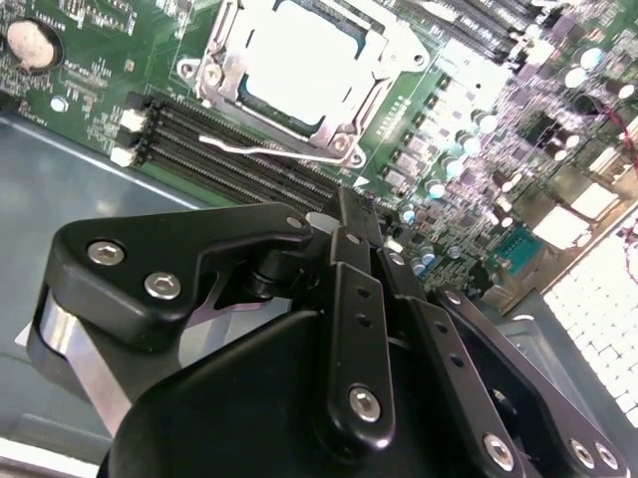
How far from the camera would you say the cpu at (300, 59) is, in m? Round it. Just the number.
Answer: 0.18
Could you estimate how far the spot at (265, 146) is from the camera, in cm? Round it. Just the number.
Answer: 21
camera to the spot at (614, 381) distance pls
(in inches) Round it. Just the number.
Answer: 6
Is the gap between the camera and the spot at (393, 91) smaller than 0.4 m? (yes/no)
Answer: Yes.
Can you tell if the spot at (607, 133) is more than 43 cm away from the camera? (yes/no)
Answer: No.
